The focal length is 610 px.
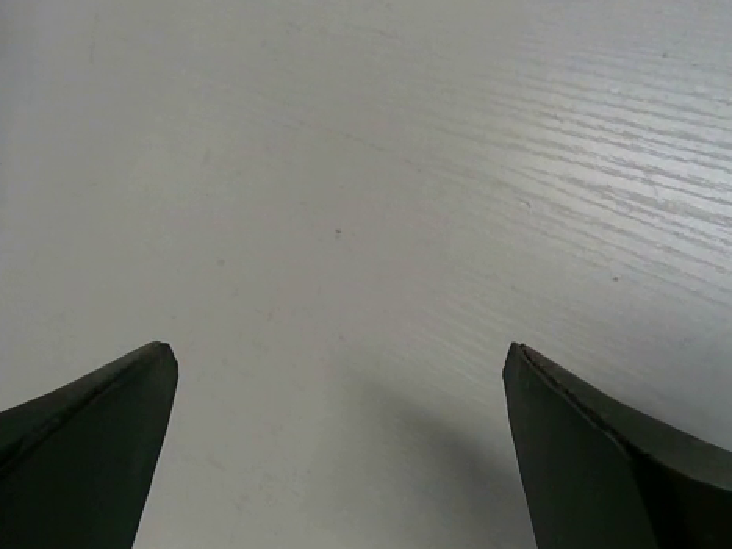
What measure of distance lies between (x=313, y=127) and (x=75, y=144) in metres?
0.176

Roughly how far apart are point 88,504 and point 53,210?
1.068ft

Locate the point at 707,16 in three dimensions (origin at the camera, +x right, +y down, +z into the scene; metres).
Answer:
(0.113, -0.086, 0.203)

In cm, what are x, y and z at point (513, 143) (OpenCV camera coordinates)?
(5.6, -5.0, 23.5)

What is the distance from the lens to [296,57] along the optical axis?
0.289 metres

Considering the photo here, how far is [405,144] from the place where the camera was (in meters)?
0.258

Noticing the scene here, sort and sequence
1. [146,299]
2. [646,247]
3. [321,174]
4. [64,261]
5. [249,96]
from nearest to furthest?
[646,247], [321,174], [249,96], [146,299], [64,261]

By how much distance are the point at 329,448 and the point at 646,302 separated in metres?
0.146

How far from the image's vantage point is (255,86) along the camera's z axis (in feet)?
0.986

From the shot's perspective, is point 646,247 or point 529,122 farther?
point 529,122

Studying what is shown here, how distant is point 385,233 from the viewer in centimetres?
26.2

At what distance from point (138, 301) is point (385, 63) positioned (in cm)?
18.6

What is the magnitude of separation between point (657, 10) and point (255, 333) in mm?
212

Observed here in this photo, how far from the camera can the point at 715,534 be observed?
6.1 centimetres

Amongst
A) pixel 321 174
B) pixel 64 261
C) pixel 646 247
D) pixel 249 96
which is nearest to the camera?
pixel 646 247

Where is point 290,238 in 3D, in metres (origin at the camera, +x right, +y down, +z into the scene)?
(-0.035, -0.017, 0.287)

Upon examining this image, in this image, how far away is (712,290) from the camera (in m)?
0.199

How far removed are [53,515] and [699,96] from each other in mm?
216

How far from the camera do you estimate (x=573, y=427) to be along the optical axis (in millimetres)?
102

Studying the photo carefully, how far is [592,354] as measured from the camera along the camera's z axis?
218mm

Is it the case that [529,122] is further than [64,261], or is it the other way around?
[64,261]

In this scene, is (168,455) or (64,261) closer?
(168,455)

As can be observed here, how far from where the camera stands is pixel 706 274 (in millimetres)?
200
